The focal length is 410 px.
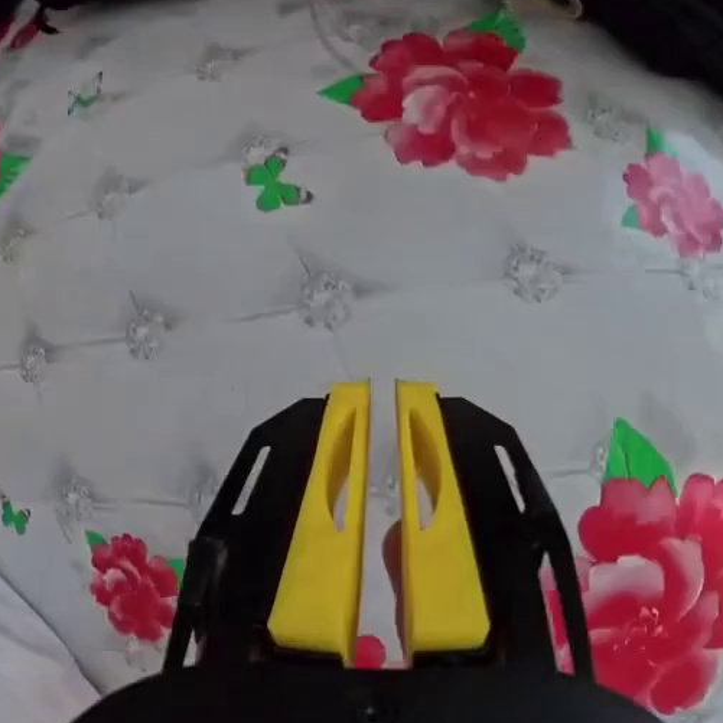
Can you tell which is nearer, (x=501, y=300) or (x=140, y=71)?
(x=501, y=300)

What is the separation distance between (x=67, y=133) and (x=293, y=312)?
0.344 metres

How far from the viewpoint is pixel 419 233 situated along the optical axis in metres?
0.267

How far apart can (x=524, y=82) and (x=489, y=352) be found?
9.11 inches

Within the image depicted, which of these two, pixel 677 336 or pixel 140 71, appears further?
pixel 140 71

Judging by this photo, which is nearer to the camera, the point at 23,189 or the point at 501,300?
the point at 501,300

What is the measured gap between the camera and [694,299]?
237mm

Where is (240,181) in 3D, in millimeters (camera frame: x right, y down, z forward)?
(-92, -140, 289)

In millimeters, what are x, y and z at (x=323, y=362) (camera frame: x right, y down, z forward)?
(-24, 1, 261)

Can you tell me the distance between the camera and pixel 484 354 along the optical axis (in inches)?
9.86

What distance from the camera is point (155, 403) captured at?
10.68 inches

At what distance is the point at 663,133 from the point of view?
25.6cm

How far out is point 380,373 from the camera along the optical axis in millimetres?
257

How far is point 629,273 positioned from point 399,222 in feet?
0.545

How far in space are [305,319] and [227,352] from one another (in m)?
0.059

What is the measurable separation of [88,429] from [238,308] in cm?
15.8

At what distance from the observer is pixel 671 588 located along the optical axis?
208mm

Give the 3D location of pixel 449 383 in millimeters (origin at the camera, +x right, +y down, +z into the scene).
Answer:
(55, 13, 251)

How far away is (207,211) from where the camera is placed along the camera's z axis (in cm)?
28.8

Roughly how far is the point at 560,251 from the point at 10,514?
1.677 ft

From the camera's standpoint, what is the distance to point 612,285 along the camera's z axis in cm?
24.6
